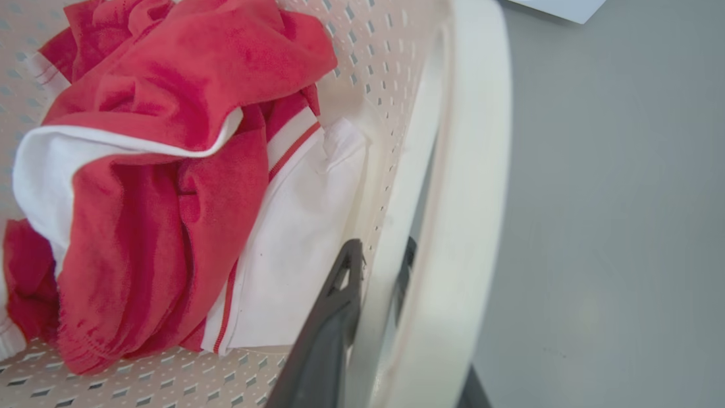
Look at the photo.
In this picture, how far from the camera is point x=14, y=62?
Options: 7 inches | 2 inches | 3 inches | 1 inch
Answer: 7 inches
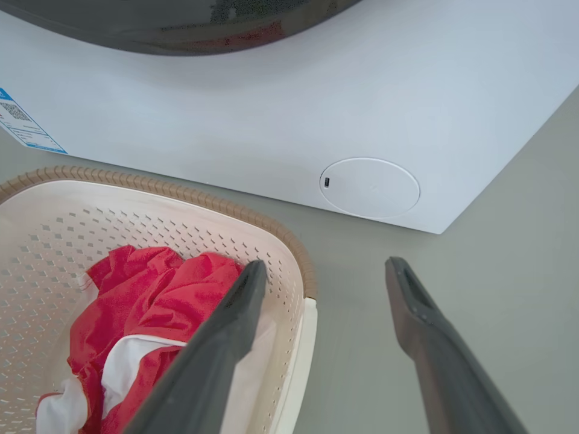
In this picture, how far from the camera is point x=520, y=75?
Options: 11 inches | 3 inches | 6 inches
Answer: 6 inches
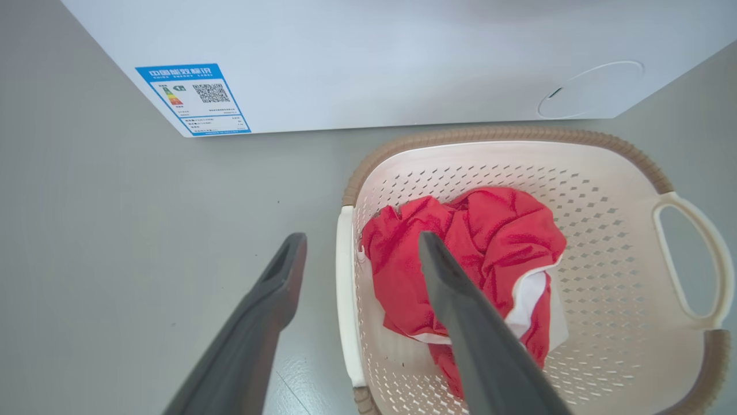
In this picture, how far from the camera is point x=340, y=393?
Options: 6 inches | 12 inches | 24 inches | 3 inches
Answer: 12 inches
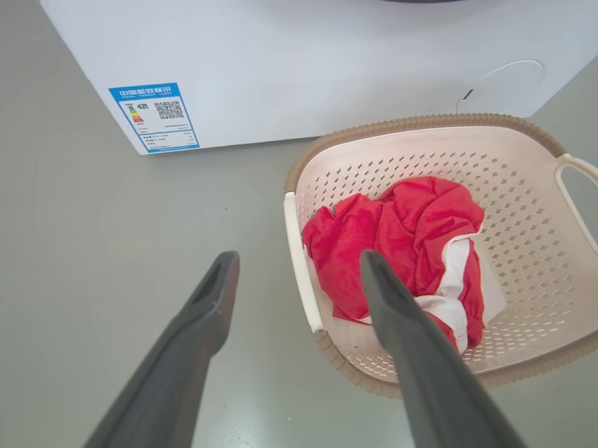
In this picture, how far from the camera is point x=344, y=223?
Options: 3 inches | 15 inches | 7 inches
Answer: 15 inches
